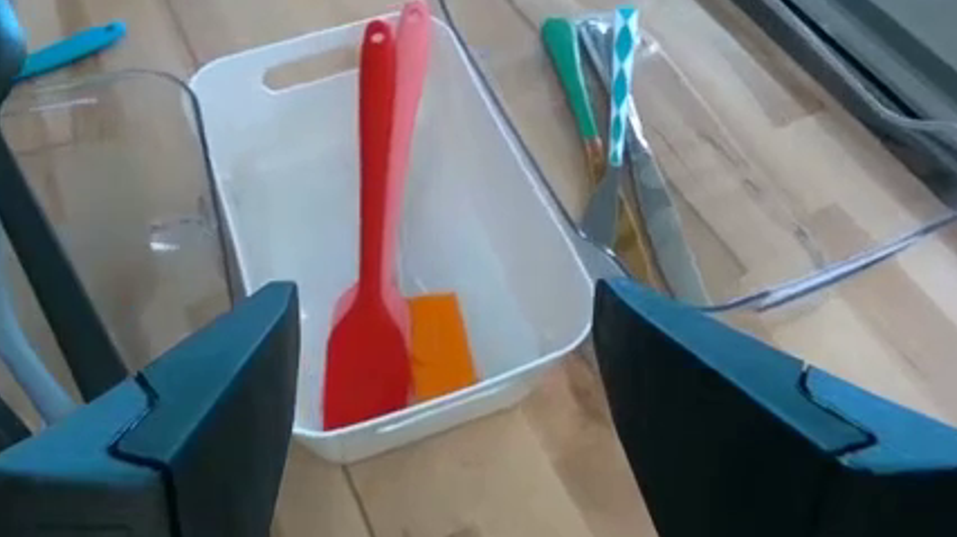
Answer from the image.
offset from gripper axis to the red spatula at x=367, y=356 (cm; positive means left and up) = (+2.2, -13.8)
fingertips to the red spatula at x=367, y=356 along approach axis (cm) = 19.9
